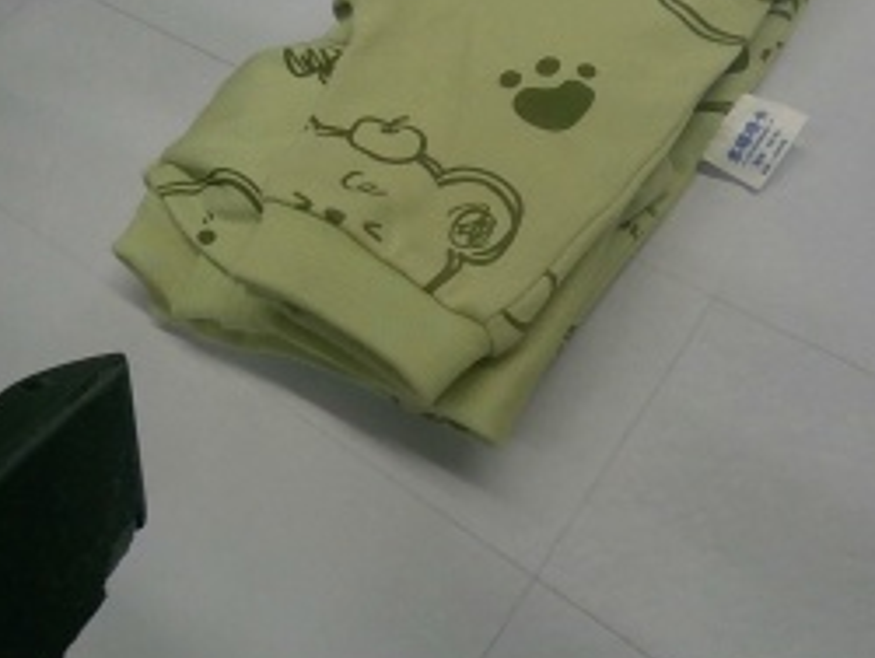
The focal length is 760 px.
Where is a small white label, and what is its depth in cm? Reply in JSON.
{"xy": [764, 124], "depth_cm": 22.3}
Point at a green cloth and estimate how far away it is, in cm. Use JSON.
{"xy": [421, 176], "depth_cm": 20.5}
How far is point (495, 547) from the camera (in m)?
0.195
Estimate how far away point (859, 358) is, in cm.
20.0
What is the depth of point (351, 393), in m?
0.219
